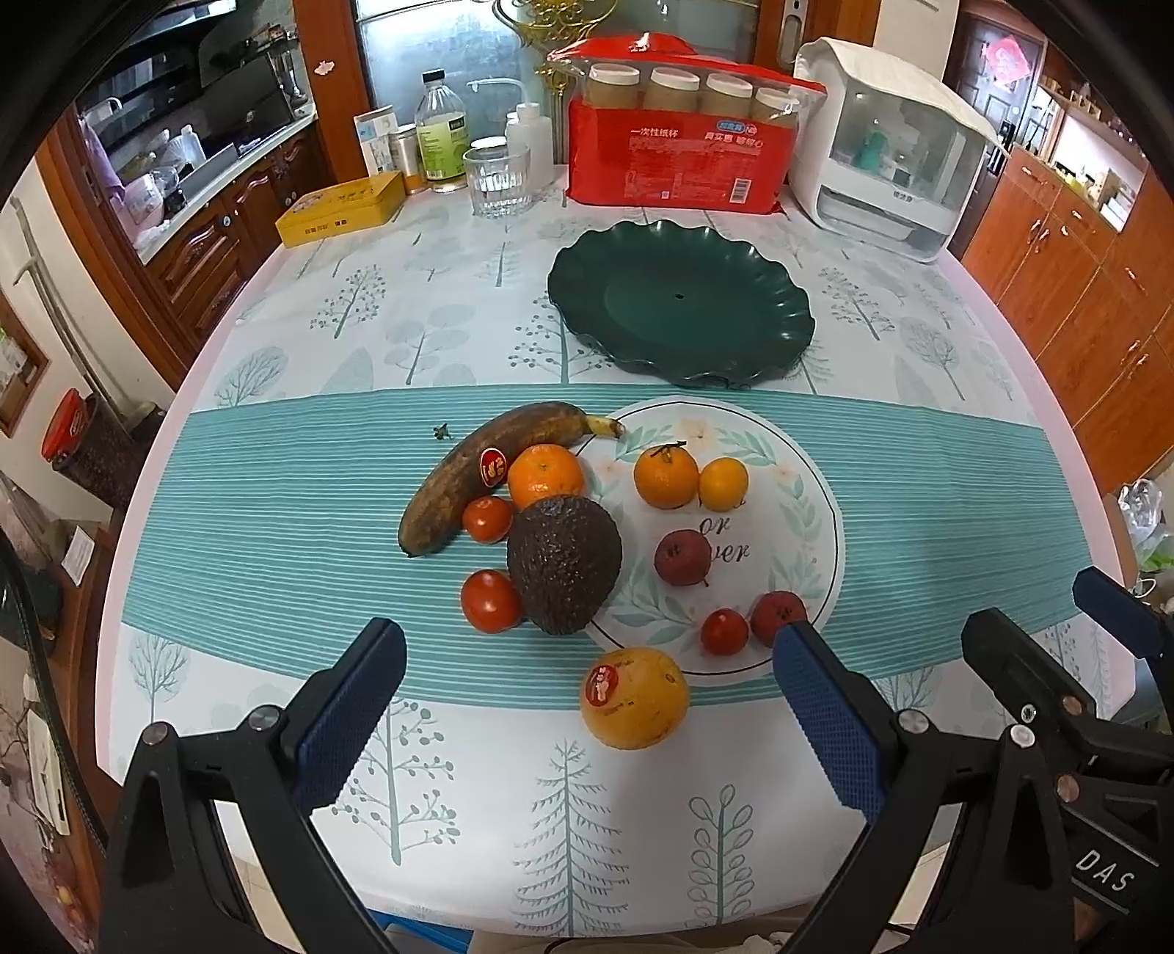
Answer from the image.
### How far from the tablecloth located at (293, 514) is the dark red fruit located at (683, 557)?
27.4 cm

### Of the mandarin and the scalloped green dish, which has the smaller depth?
The mandarin

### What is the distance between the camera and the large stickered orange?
18.3 cm

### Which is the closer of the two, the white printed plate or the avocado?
The avocado

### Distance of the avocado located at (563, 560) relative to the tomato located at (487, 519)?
6.5 cm

